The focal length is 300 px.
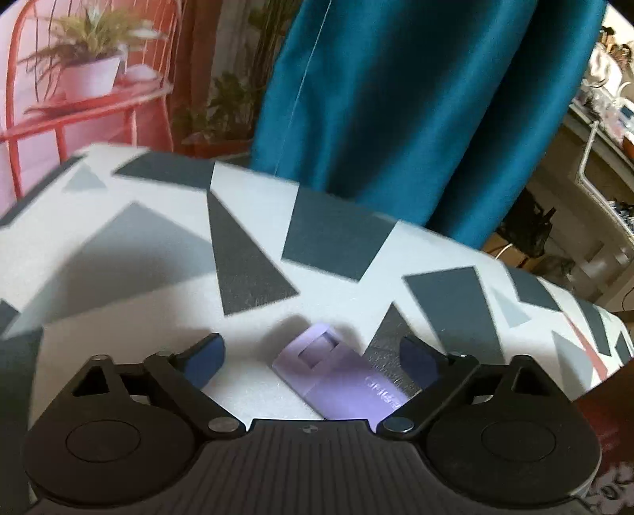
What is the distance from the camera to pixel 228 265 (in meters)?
0.20

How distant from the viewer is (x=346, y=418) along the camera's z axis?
133mm

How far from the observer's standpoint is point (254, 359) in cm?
15.9

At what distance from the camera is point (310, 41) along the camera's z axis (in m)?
0.19

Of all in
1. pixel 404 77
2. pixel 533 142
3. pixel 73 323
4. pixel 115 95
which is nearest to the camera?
pixel 73 323

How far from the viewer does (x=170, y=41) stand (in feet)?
1.54

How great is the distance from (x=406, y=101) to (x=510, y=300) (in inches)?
8.95

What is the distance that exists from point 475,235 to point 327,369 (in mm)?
300

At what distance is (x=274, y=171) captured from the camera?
0.30 metres

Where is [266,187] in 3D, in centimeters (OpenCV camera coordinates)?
(-4.5, -7.7, 27.9)

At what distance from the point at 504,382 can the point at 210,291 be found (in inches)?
6.57

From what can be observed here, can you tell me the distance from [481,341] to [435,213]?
0.18 m

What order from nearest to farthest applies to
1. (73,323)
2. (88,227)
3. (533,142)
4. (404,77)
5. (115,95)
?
1. (73,323)
2. (88,227)
3. (404,77)
4. (533,142)
5. (115,95)

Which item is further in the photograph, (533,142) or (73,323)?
(533,142)

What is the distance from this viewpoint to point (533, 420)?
0.162 feet

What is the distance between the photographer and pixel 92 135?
48.5 centimetres

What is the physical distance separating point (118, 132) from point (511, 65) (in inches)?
29.60

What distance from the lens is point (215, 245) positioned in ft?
0.69

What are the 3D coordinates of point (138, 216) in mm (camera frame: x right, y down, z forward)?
(-139, -40, 207)

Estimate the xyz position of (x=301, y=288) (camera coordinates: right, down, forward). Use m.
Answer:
(-0.008, 0.015, 0.204)

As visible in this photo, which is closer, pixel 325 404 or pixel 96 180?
pixel 325 404

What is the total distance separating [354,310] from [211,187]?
169 mm
